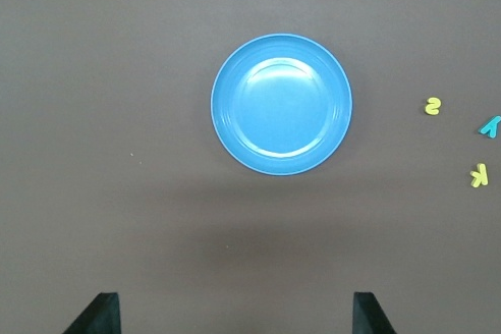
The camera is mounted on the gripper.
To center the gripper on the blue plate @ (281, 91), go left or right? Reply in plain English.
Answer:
With the gripper as reference, the blue plate @ (281, 91) sits to the right.
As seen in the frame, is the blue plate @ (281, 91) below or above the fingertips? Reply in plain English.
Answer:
The blue plate @ (281, 91) appears above the fingertips in the frame.
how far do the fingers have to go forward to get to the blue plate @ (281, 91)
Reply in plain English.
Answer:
To be level with the blue plate @ (281, 91), the gripper must still advance 414 mm.
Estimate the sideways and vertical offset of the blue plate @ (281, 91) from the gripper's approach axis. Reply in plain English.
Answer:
To line the gripper up with the blue plate @ (281, 91) in its own frame, it should move 36 mm right and 114 mm up.
